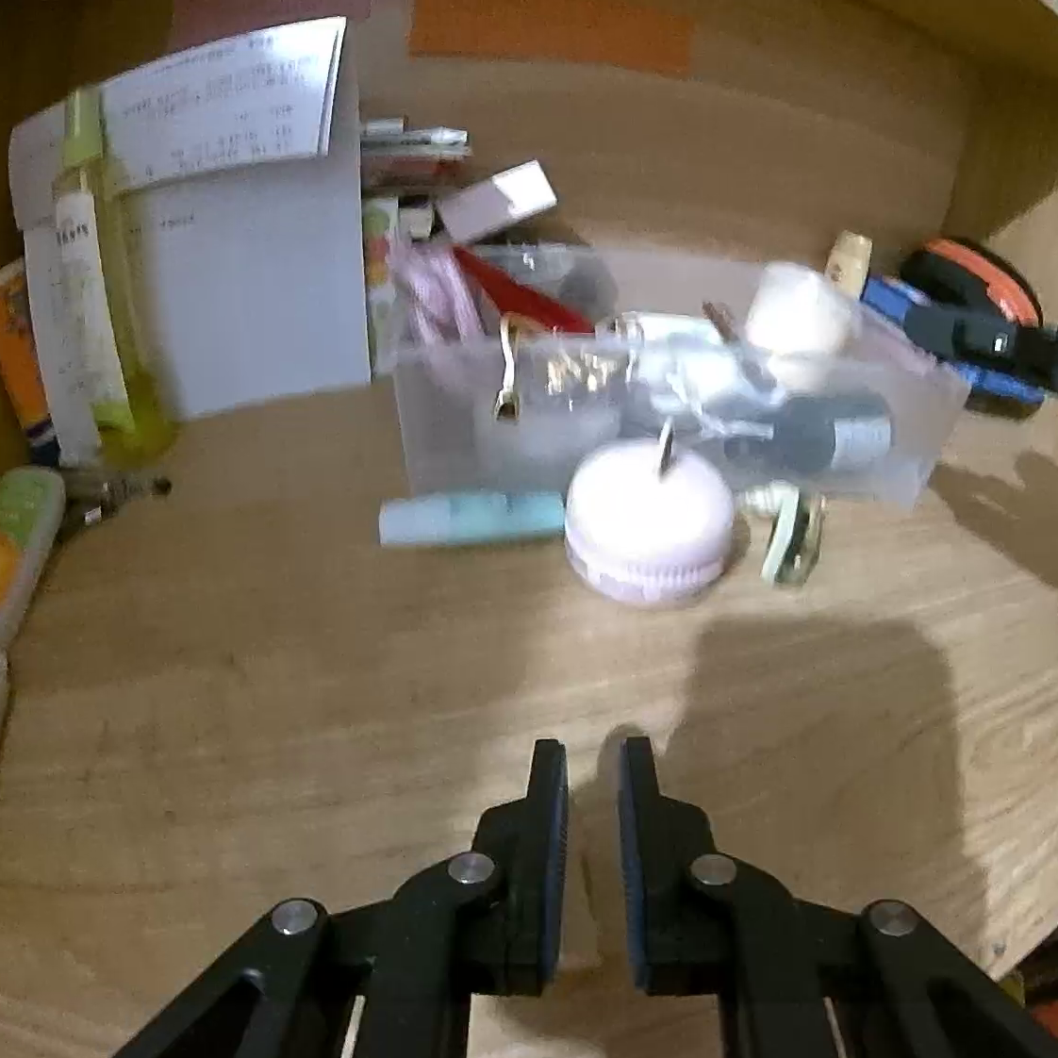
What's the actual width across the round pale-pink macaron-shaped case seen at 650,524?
61 millimetres

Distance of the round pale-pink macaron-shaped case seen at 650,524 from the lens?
184 millimetres

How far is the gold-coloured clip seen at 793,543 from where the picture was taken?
211 millimetres

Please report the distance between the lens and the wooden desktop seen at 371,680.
171 millimetres

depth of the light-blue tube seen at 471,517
210 millimetres

